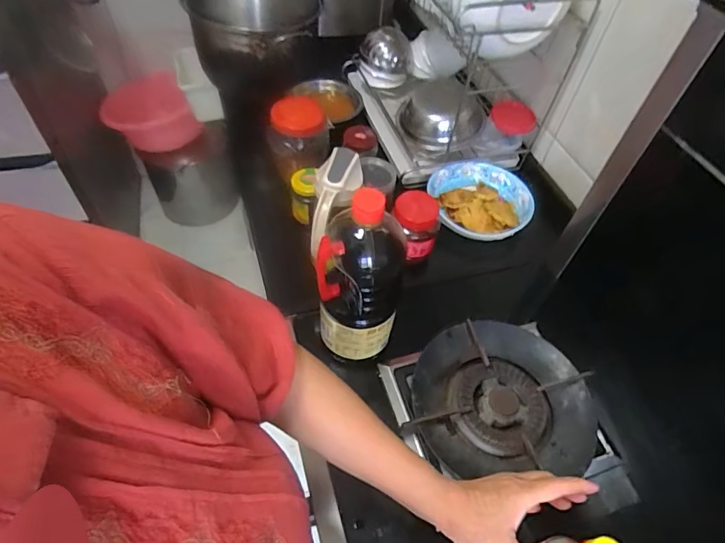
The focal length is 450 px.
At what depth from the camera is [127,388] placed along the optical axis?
0.777 ft

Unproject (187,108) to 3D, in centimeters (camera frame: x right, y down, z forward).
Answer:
(-54.0, -50.3, 139.8)

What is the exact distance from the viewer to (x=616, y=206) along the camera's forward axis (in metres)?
0.66

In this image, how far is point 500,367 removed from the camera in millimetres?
644

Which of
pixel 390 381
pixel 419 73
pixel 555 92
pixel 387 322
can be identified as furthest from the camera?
pixel 419 73

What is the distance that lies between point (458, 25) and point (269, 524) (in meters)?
0.69

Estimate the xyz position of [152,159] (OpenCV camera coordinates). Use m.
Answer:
(-0.775, -0.414, 1.665)

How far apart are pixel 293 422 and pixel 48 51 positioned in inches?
59.22

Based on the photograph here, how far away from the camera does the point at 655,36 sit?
0.73 m

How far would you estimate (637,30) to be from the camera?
726mm

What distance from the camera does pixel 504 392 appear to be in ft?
2.05

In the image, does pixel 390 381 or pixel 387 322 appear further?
pixel 390 381

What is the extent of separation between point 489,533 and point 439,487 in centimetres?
5.6

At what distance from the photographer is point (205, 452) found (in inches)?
10.57

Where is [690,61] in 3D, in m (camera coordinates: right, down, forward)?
(0.365, -0.234, 0.504)

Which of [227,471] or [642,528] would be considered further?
[642,528]

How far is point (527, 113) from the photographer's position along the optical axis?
33.43 inches

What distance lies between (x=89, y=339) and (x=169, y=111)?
4.638 feet

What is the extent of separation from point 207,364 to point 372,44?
88.4cm

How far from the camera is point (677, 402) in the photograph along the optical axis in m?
0.68

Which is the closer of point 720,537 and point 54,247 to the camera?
point 54,247

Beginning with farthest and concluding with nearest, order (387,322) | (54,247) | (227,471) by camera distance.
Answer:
(387,322) → (227,471) → (54,247)

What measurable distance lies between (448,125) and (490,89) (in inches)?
3.95
